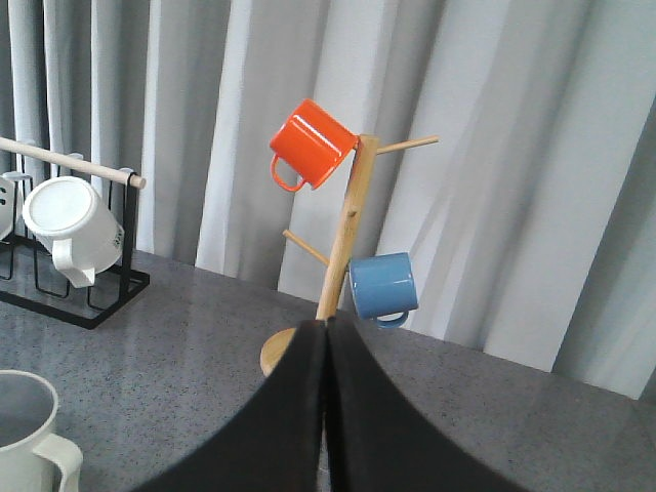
1. Find out if point (616, 229) is farther than 40 cm from the camera
Return a boolean.
True
2. Camera-to-point (521, 69) range? Answer in centimetres. Number only.
59.2
3. Compared with point (264, 350), is point (112, 378) farther from the camera? Return a boolean.
False
